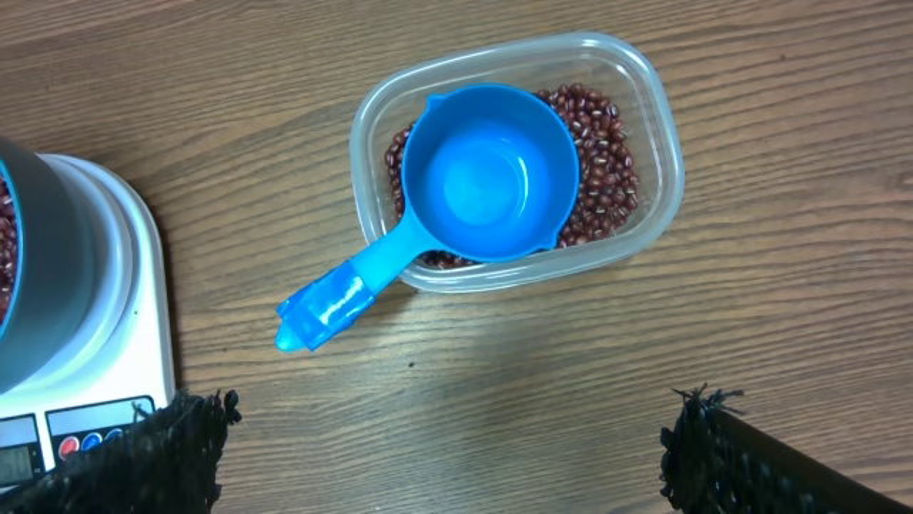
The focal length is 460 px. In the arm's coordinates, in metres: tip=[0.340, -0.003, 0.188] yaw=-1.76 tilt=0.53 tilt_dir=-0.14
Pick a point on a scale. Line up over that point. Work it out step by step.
Scale: at (106, 377)
Where the gripper would land: (462, 343)
Gap right in the picture: about -0.216 m
Gap up in the picture: about -0.022 m
Picture right, in the arm's axes = (cos(yaw), sin(yaw)) = (cos(-1.76), sin(-1.76)) = (-0.188, -0.982)
Picture up, in the arm's axes = (-sin(yaw), cos(yaw)) = (0.982, -0.188)
Move = gap right * picture right + gap up * picture up = -0.216 * (-0.188, -0.982) + (-0.022) * (0.982, -0.188) = (0.019, 0.216) m
New position = tip + move = (0.340, -0.003) + (0.019, 0.216) = (0.359, 0.213) m
Distance to move = sqrt(0.019^2 + 0.216^2) = 0.217 m
Lined up already (within 0.02 m)? 0.217 >= 0.02, so no
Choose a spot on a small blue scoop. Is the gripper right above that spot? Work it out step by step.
Small blue scoop: at (490, 154)
Where the gripper would land: (462, 343)
Gap right in the picture: about 0.015 m
Gap up in the picture: about 0.109 m
Picture right, in the arm's axes = (cos(yaw), sin(yaw)) = (cos(-1.76), sin(-1.76)) = (-0.188, -0.982)
Picture up, in the arm's axes = (-sin(yaw), cos(yaw)) = (0.982, -0.188)
Move = gap right * picture right + gap up * picture up = 0.015 * (-0.188, -0.982) + 0.109 * (0.982, -0.188) = (0.104, -0.035) m
New position = tip + move = (0.340, -0.003) + (0.104, -0.035) = (0.444, -0.038) m
Distance to move = sqrt(0.104^2 + (-0.035)^2) = 0.110 m
Lined up (within 0.02 m)? 0.110 >= 0.02, so no
